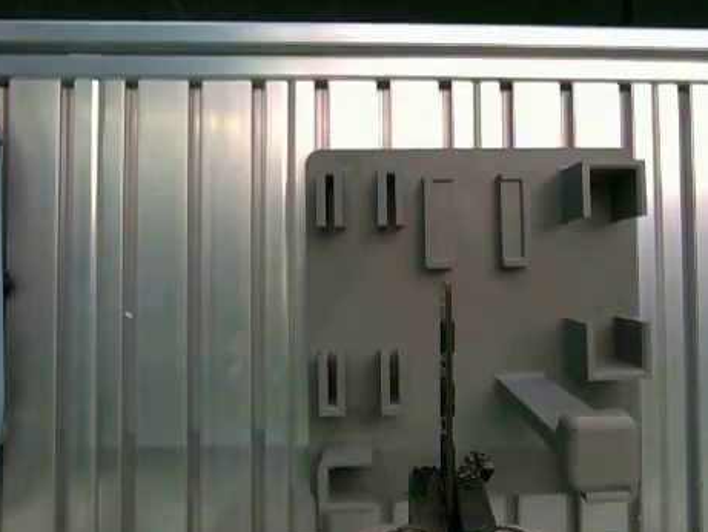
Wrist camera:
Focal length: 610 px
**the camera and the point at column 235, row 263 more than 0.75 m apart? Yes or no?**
No.

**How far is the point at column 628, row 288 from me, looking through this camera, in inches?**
Approximately 14.7 in.

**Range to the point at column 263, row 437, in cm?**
Approximately 38.6 cm.

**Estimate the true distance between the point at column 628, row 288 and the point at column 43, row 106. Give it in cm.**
Approximately 38.4 cm.

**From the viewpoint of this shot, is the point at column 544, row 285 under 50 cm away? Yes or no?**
Yes.

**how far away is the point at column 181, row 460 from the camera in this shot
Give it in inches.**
Approximately 15.3 in.

